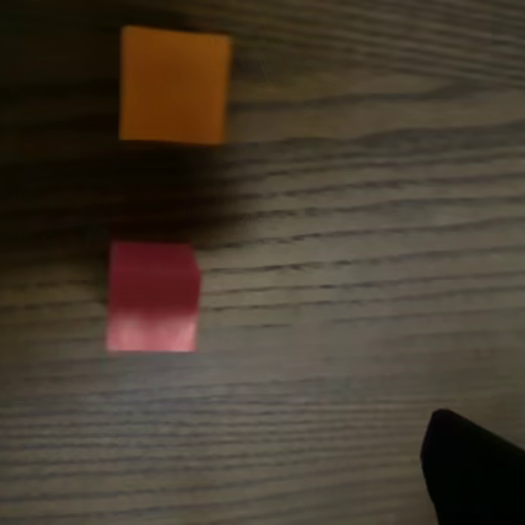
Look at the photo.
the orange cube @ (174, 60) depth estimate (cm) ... 11.1
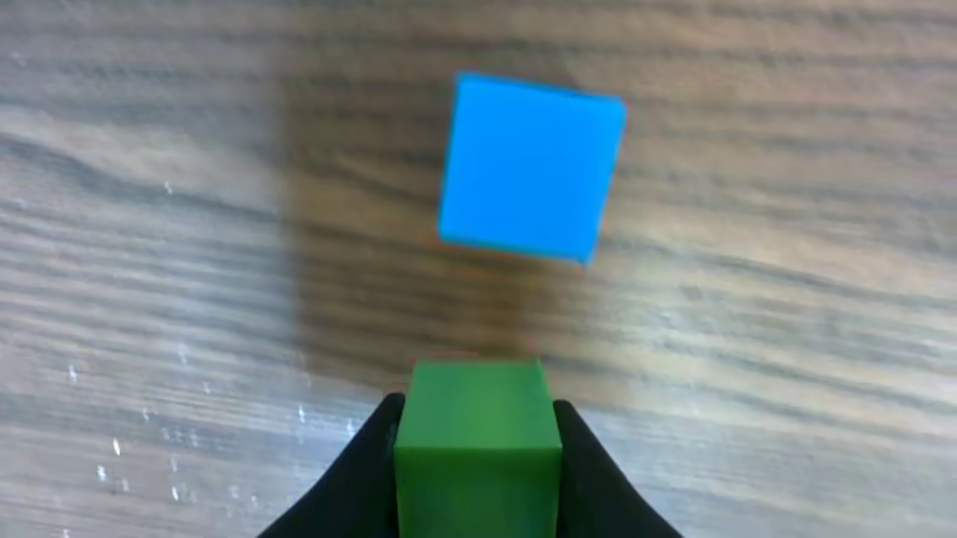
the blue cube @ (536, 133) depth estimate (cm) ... 8.1
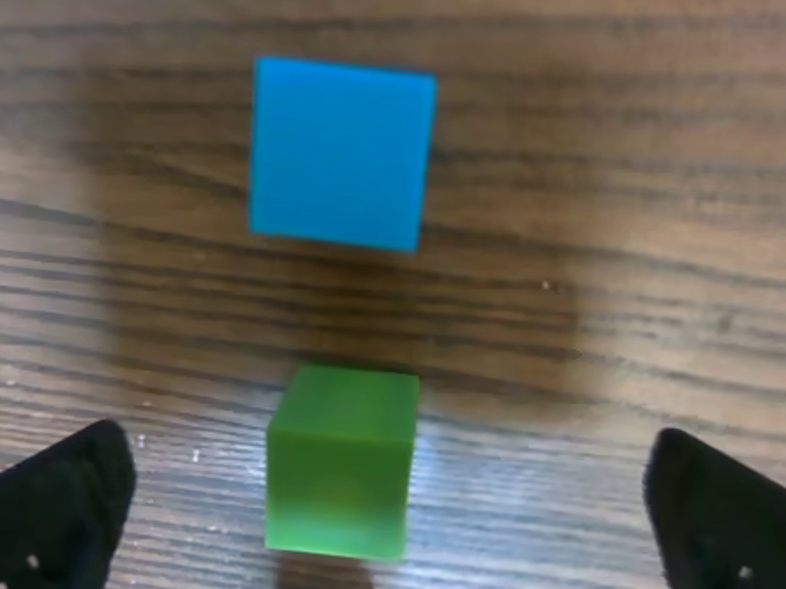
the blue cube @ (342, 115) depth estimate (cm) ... 8.8
